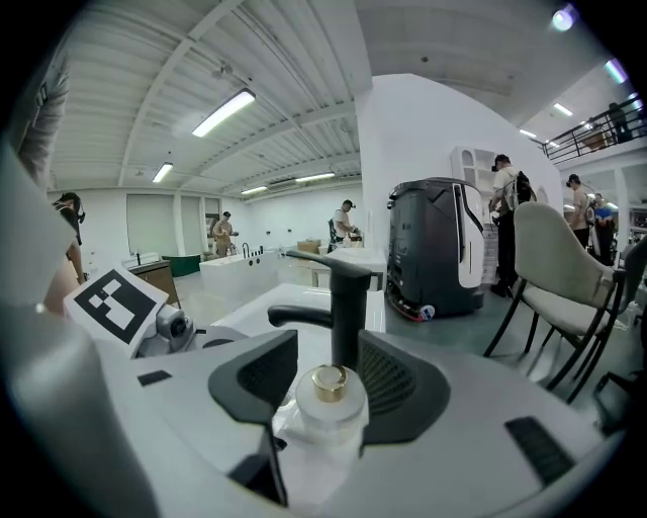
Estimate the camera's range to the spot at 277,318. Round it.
The camera is 0.17 m from the spot at 277,318.
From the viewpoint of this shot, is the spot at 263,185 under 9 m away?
Yes.
